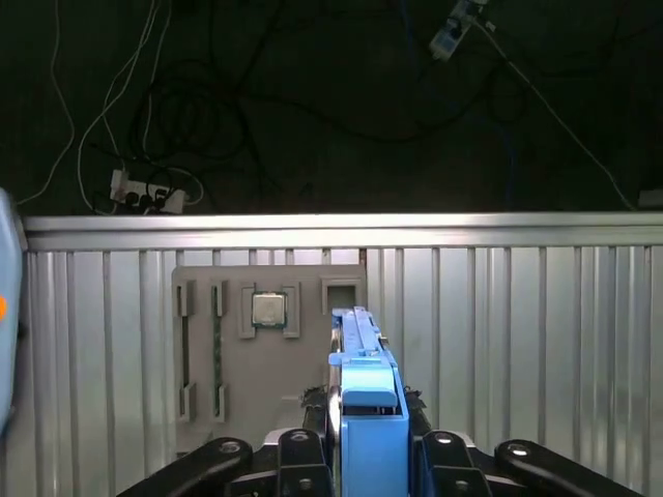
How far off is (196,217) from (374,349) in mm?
327

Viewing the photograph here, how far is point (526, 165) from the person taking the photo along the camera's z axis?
1.239 meters

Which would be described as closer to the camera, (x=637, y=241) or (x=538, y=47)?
(x=637, y=241)

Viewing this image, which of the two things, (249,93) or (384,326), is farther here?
(249,93)

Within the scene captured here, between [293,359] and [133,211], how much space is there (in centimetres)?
101.1

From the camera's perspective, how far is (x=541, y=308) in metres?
0.443

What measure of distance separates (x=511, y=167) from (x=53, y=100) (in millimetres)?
1426

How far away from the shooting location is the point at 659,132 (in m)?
1.241

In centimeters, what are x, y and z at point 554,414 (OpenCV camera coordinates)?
(24.6, 17.7, 44.6)

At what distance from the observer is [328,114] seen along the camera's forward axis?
122.9 cm

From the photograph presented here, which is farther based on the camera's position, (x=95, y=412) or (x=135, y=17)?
(x=135, y=17)

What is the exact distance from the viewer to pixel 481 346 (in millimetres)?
444

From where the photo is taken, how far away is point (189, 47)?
48.28 inches

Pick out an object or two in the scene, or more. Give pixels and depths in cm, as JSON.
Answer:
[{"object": "grey fixture plate", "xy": [271, 357], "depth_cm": 43.4}, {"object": "memory stick", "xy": [215, 353], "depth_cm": 41.3}, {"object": "ribbed metal table", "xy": [518, 343], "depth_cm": 44.4}, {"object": "processor chip", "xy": [267, 309], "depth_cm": 42.0}, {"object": "disk", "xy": [365, 398], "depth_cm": 12.8}]

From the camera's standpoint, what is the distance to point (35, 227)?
43.2 cm

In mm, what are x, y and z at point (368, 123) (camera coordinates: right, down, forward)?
(111, -390, 1231)

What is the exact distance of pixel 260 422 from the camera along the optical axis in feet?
1.435

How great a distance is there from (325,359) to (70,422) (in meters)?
0.288
